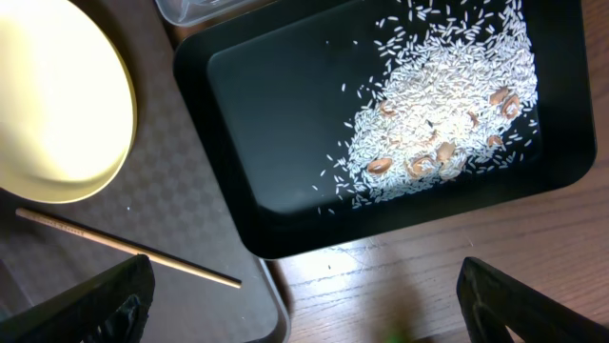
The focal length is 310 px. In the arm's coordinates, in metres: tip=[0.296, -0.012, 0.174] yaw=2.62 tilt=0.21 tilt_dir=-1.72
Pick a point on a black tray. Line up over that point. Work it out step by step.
Black tray: at (263, 68)
Going straight down, the gripper lands at: (319, 161)
Offset right in the image ≈ -0.048 m
Offset up in the image ≈ 0.080 m
Image right, in the arm's axes = (cos(yaw), sin(yaw)) = (cos(2.62), sin(2.62)) = (-0.867, 0.498)
Image up, in the arm's axes = (-sin(yaw), cos(yaw)) = (-0.498, -0.867)
Move = offset right × image right + offset up × image up = -0.048 × (-0.867, 0.498) + 0.080 × (-0.498, -0.867) = (0.002, -0.093) m
Target = tip + move = (0.296, -0.012) + (0.002, -0.093) = (0.298, -0.105) m
Distance to move = √(0.002² + (-0.093)²) = 0.093 m
Lined up to begin with (within 0.02 m)? 0.093 ≥ 0.02, so no
